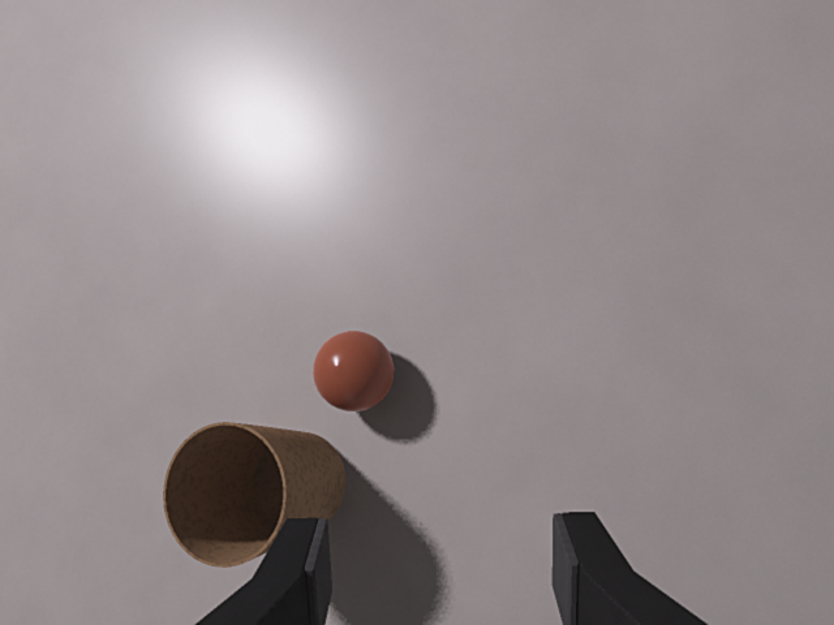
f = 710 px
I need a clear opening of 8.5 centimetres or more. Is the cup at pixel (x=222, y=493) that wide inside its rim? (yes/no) no
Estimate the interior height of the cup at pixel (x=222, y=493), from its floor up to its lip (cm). 6.7 centimetres
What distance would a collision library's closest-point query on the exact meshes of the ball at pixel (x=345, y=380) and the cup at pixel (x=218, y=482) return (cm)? 2.0 centimetres
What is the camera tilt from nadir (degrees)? 20°
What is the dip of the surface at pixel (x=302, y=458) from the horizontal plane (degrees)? 86°
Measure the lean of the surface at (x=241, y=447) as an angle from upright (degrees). 4°
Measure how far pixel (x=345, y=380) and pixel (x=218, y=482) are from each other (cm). 8.3 centimetres
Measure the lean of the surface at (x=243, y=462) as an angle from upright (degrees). 4°
